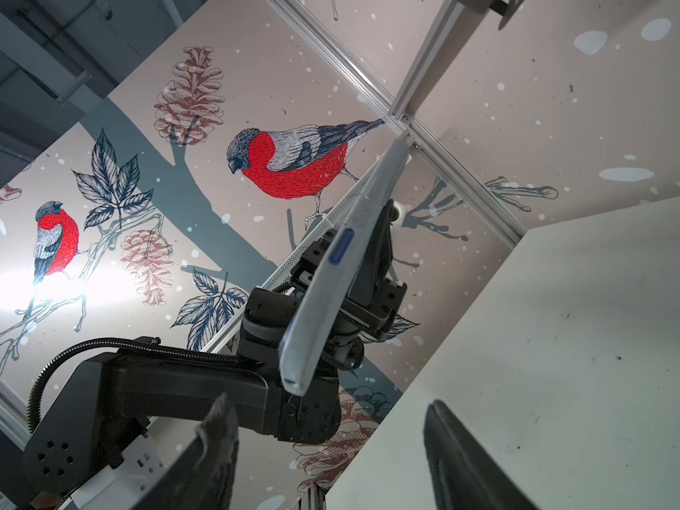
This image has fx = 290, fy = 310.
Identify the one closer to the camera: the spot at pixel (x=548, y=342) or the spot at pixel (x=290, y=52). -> spot at pixel (x=548, y=342)
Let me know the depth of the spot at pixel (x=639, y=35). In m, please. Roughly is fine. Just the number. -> 0.34
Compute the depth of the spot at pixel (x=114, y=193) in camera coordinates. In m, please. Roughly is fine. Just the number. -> 0.65
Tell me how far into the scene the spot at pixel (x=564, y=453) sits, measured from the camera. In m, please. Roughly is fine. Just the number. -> 0.30
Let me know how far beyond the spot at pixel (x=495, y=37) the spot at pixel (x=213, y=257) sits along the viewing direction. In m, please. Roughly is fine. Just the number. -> 0.21
